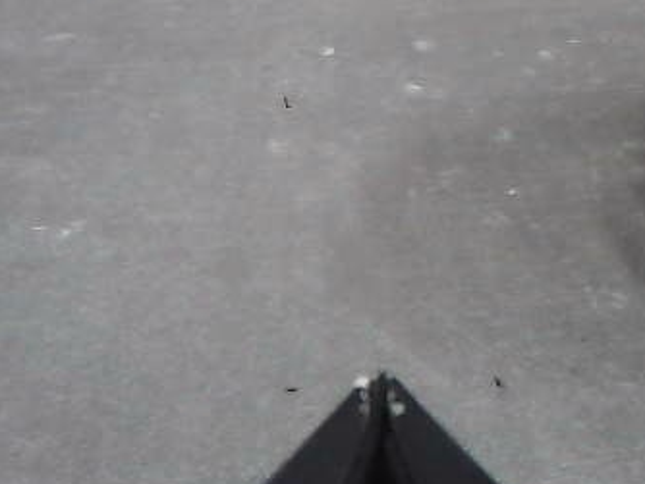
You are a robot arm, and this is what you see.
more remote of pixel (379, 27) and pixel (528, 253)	pixel (379, 27)
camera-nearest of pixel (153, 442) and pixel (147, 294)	pixel (153, 442)
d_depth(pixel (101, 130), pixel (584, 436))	21.1cm
